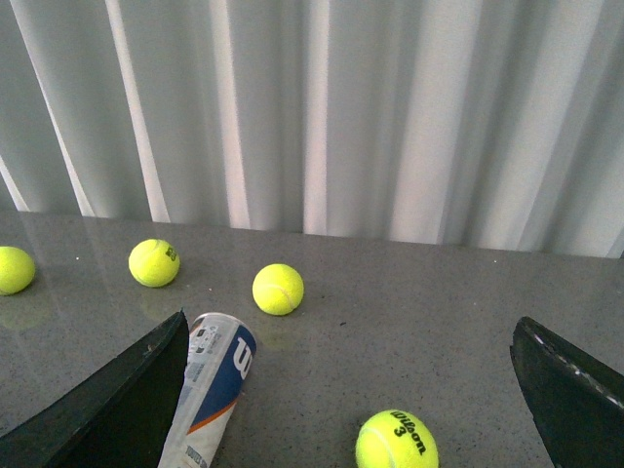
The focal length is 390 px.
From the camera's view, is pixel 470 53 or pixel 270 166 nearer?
pixel 470 53

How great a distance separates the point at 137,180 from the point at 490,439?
68.7cm

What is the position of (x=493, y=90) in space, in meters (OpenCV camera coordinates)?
(0.277, -0.228, 0.590)

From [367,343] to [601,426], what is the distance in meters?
0.423

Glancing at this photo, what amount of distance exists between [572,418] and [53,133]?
0.830 meters

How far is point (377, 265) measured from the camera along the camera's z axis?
2.099 feet

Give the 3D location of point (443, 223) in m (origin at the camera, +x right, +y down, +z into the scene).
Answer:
(0.233, -0.027, 0.692)

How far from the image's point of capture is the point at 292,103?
62.6 centimetres

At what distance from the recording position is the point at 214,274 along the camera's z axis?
23.85 inches

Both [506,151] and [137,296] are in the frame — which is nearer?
[137,296]

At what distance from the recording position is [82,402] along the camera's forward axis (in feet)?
0.223

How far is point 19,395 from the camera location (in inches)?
16.12

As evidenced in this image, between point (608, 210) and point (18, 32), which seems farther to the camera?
point (608, 210)

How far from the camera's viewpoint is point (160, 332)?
8.9cm

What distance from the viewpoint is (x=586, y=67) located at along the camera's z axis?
0.541 metres

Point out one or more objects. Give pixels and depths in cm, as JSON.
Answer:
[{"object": "can", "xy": [216, 385], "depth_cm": 35.1}]

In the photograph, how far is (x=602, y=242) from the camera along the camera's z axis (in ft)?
2.231

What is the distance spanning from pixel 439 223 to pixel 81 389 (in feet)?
2.215
